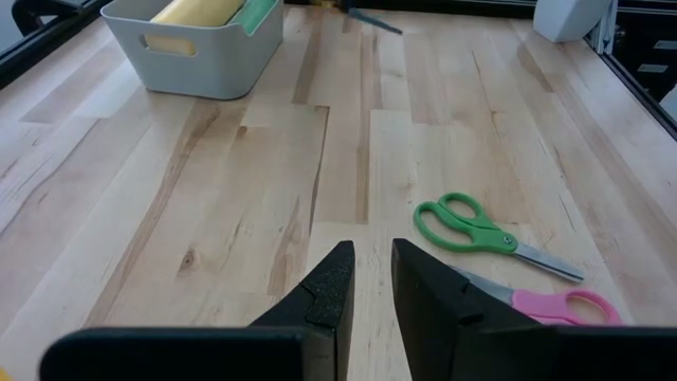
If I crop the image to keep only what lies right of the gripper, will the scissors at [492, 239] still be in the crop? yes
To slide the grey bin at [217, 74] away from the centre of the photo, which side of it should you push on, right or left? right
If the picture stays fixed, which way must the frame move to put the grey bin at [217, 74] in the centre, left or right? left
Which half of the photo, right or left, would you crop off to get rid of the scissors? right
